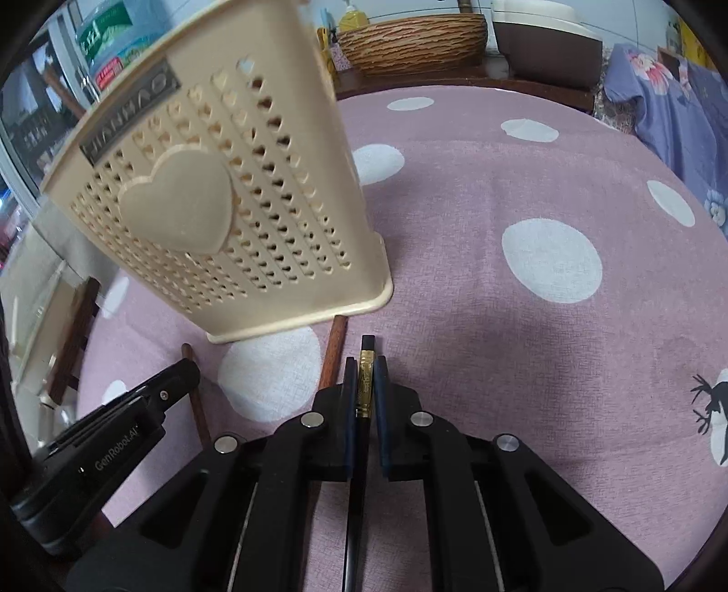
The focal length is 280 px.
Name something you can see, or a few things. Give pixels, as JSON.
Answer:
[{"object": "brown cooker", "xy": [546, 46]}, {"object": "woven basket", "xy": [409, 41]}, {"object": "purple floral cloth", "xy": [673, 105]}]

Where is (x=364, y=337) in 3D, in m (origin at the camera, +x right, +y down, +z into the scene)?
(0.000, 0.022, 0.142)

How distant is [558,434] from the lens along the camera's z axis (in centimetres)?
9.1

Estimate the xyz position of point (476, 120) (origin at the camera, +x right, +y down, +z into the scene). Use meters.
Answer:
(0.132, -0.206, 0.266)

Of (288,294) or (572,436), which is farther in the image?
(288,294)

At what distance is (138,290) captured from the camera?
0.258 meters

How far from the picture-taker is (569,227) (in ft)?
0.491

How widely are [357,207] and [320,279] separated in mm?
43

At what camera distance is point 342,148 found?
8.8cm

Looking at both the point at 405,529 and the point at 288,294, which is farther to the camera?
the point at 288,294

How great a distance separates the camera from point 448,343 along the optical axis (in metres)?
0.132

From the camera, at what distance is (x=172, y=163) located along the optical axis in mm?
71

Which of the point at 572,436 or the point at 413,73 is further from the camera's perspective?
the point at 413,73

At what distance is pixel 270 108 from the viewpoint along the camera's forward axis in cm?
6.5

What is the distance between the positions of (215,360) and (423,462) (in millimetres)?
155

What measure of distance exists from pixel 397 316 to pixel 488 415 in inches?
2.76

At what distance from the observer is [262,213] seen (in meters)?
0.099

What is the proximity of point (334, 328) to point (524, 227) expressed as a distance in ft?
0.451
